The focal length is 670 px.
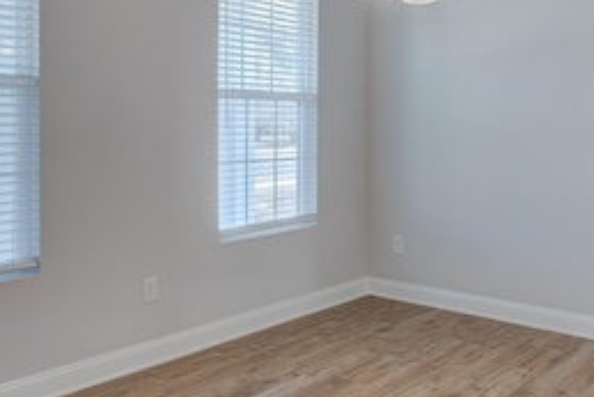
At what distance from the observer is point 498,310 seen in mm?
4495

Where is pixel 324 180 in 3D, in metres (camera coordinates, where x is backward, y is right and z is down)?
(-4.79, 0.21, -0.14)

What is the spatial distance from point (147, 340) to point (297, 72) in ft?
6.42

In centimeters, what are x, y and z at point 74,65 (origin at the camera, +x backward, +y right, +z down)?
(-327, -107, -65)

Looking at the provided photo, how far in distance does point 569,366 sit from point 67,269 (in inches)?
104

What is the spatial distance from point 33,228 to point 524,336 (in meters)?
2.87

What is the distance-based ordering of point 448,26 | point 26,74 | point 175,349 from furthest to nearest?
point 448,26 → point 175,349 → point 26,74

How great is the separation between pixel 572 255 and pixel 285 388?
1.99 m

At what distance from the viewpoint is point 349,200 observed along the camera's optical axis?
5005 mm

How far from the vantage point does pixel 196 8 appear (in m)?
3.78

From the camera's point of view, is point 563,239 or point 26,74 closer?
point 26,74

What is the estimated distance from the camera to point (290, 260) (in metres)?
4.55

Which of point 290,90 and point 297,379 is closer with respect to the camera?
point 297,379

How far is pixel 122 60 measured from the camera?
3471 millimetres

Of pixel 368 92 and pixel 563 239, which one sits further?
pixel 368 92

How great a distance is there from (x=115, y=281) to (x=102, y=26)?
1.29 metres

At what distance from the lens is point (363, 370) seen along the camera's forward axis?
363 centimetres

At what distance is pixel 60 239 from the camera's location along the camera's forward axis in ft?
10.9

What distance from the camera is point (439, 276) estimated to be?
481 cm

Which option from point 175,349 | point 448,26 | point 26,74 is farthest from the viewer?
point 448,26

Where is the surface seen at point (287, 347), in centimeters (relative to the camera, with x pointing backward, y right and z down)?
(-400, -4, 85)

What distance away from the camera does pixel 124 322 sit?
3615 mm

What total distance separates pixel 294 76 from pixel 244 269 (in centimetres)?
132
